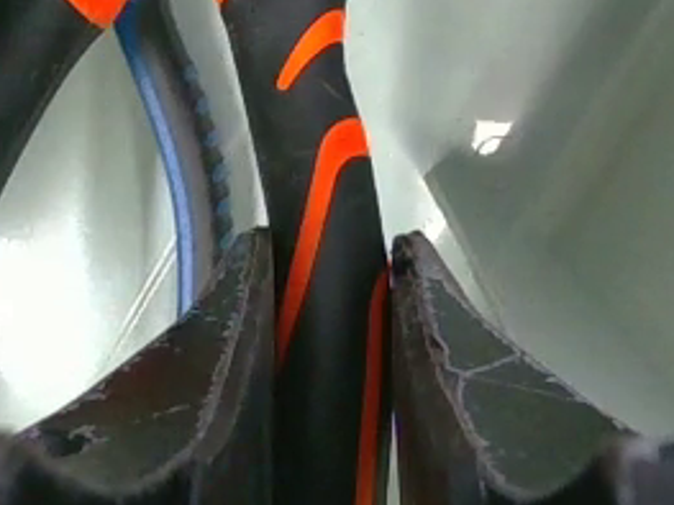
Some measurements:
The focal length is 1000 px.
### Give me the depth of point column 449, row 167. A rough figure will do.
23 cm.

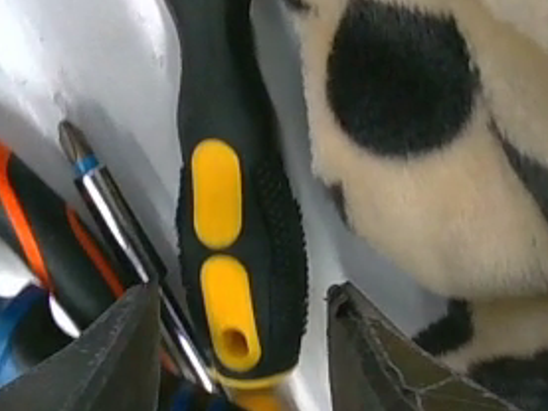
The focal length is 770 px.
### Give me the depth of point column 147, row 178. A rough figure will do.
19 cm.

